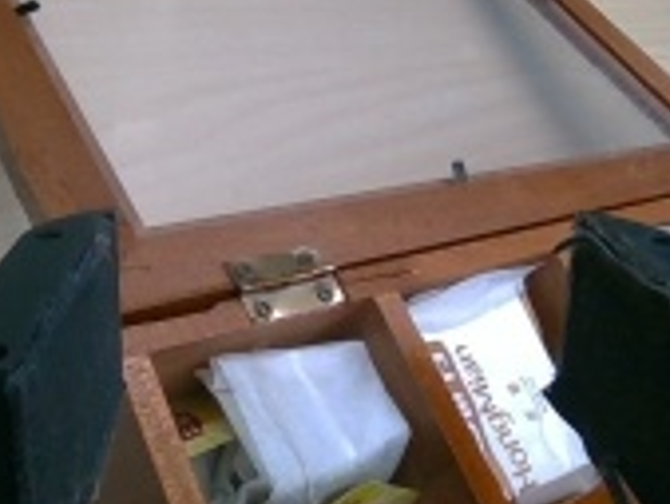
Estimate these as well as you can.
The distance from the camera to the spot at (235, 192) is 0.257 meters.
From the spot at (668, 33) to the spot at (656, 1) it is 0.026 meters.
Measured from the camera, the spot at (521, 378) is 0.221 meters away.
